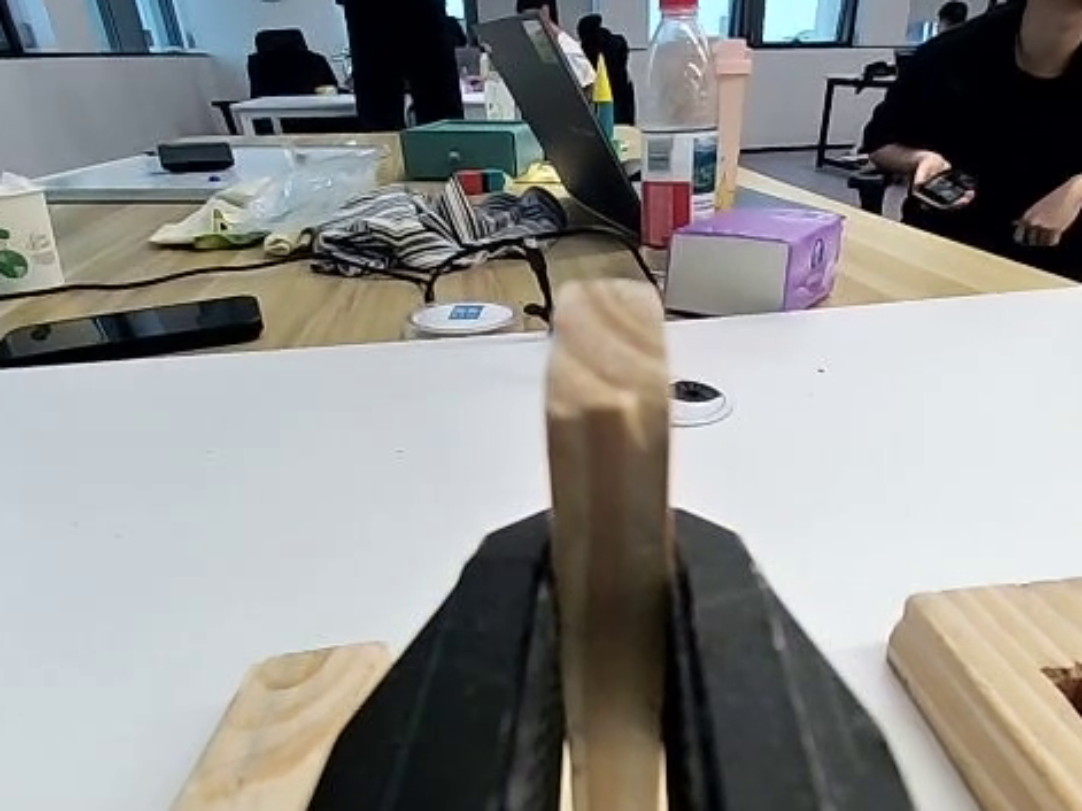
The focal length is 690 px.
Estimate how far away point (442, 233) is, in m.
0.62
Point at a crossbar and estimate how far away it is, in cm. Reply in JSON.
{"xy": [607, 389], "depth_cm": 6.5}
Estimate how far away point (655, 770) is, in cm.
8.5
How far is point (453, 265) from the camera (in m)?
0.58
